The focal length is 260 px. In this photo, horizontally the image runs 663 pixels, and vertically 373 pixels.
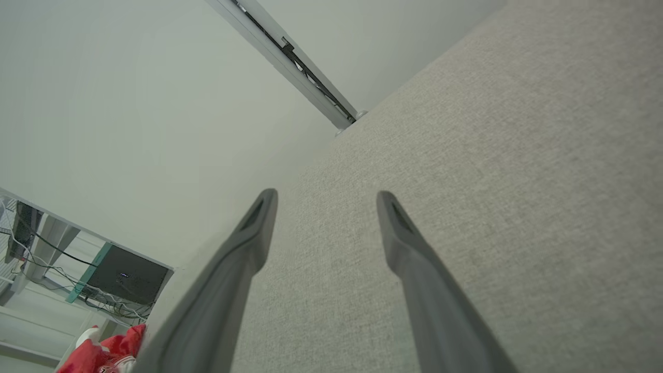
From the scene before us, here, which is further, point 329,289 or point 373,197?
point 373,197

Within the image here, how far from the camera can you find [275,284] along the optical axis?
0.261 metres

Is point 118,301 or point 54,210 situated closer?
point 54,210

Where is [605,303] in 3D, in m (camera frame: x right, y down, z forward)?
(0.114, 0.049, 0.099)

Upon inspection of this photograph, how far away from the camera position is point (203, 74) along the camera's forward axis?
0.608 m

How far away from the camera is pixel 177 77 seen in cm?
61.0

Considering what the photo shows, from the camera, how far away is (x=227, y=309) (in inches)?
2.47

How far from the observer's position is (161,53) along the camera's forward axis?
0.576 meters

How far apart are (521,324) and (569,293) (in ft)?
0.082

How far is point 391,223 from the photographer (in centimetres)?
8.7

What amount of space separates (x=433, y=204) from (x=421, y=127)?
9.5 centimetres

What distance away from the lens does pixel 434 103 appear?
0.258m

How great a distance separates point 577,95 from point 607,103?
1.9cm

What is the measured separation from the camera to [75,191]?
0.828m

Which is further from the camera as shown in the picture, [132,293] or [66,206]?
[132,293]

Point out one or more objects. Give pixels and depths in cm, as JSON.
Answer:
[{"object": "red garment", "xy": [103, 355], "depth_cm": 39.3}]

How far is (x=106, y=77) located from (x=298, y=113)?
47.6 centimetres

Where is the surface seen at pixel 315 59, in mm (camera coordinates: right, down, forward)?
(-33, -293, 595)
